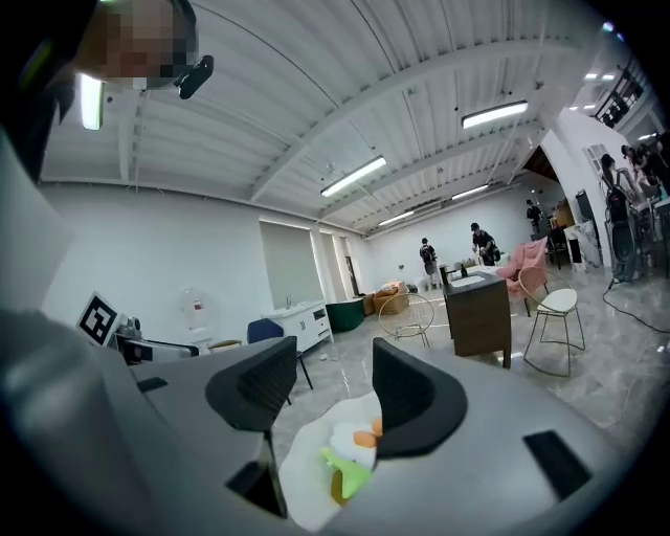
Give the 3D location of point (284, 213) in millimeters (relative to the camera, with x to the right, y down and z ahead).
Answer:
(-1124, -1118, 3305)

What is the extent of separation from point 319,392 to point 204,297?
1.69m

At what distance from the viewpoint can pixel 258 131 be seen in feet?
4.64

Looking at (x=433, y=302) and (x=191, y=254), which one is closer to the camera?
(x=191, y=254)

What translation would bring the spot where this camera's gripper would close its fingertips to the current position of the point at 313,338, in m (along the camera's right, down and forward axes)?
(-0.340, 1.141, 2.263)

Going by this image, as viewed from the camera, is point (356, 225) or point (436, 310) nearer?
point (436, 310)

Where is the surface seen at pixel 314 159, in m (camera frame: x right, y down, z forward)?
(-0.314, -1.579, 2.138)

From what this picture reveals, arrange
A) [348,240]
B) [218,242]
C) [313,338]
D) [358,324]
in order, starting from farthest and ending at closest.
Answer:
[348,240]
[358,324]
[313,338]
[218,242]

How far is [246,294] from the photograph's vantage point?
215.9cm

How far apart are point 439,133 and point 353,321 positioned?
3789 mm

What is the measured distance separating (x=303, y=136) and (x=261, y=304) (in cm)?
244.1

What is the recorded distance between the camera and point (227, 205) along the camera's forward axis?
2.23m

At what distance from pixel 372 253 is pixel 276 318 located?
3.76 metres

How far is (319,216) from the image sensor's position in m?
3.93

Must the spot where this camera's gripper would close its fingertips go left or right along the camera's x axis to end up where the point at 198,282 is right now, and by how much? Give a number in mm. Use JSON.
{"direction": "left", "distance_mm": 1747}

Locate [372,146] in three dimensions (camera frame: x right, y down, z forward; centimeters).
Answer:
(56.3, -180.4, 206.6)

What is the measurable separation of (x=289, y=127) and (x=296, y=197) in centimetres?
159.5

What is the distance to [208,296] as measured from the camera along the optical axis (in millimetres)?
1704

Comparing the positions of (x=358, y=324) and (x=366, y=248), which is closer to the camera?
(x=358, y=324)

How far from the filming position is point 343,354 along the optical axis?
210.0 centimetres

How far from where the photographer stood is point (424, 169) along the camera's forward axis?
99.58 inches

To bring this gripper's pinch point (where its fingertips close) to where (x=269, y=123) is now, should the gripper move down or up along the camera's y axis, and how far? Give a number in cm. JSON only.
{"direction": "up", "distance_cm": 164.1}

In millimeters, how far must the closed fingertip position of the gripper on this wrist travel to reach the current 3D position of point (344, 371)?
1957

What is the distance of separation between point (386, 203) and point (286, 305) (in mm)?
3781

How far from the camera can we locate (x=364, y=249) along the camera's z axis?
484.3 centimetres

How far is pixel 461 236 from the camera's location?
12.992 ft

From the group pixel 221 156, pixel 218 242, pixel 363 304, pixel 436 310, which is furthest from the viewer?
pixel 363 304
